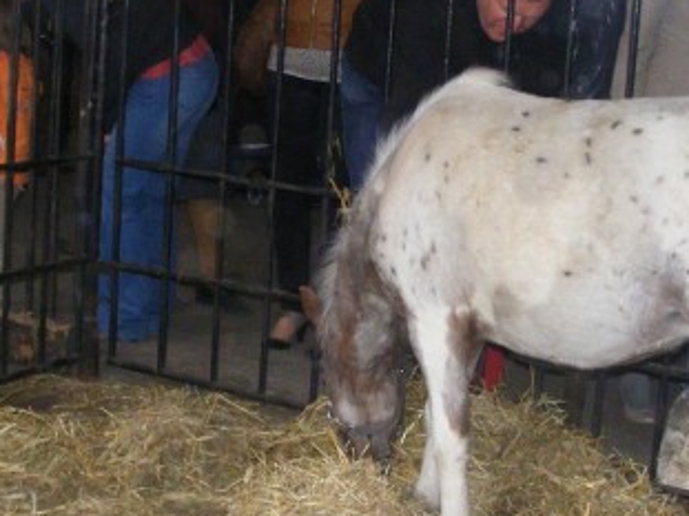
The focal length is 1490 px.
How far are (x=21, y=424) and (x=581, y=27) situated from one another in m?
2.39

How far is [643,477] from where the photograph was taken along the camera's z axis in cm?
486

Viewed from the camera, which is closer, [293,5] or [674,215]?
[674,215]

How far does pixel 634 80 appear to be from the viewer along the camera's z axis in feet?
17.0

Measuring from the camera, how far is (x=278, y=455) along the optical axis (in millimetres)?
4999

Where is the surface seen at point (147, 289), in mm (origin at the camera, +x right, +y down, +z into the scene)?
(-855, 134, 6448)

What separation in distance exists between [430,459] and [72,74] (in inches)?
208

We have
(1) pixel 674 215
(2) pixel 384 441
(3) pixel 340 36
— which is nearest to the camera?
(1) pixel 674 215

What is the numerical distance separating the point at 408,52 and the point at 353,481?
1707 mm

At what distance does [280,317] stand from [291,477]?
2.10m

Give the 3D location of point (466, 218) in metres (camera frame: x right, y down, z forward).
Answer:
(0.33, -0.11, 4.08)

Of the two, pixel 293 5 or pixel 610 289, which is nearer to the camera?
pixel 610 289

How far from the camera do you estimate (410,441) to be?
512 centimetres

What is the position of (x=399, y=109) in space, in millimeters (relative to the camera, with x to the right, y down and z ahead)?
(200, -537, 5435)

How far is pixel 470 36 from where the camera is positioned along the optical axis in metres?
5.33

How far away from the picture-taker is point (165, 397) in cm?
568

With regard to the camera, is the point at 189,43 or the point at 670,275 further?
the point at 189,43

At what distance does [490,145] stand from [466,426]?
0.81 m

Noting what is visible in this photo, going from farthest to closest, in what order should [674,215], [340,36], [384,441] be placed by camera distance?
[340,36], [384,441], [674,215]

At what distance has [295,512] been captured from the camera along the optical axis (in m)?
4.34

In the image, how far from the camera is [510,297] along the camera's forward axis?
4.03m

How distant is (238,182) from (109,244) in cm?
91

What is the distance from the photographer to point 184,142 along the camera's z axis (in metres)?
6.63
